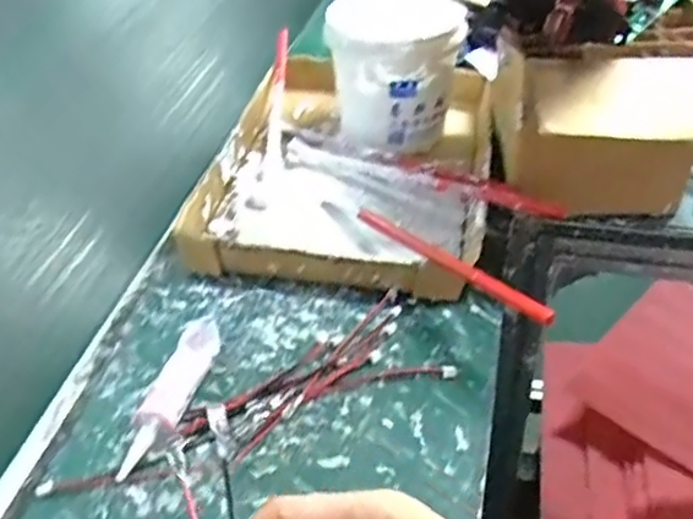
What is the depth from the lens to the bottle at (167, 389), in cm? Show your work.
Opposite edges: (211, 318), (118, 483)
True size parallel to the image plane ≈ 12.2 cm
Size in pixels = √((211 - 118)² + (483 - 318)²) = 189 px
Focal length ≈ 710 px
Depth = focal length · true size / size in pixels = 710 · 12.2 / 189 = 45.8 cm
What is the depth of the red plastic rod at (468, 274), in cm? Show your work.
Opposite edges: (358, 213), (553, 320)
True size parallel to the image plane ≈ 15.7 cm
Size in pixels = √((553 - 358)² + (320 - 213)²) = 222 px
Depth = focal length · true size / size in pixels = 710 · 15.7 / 222 = 50.2 cm
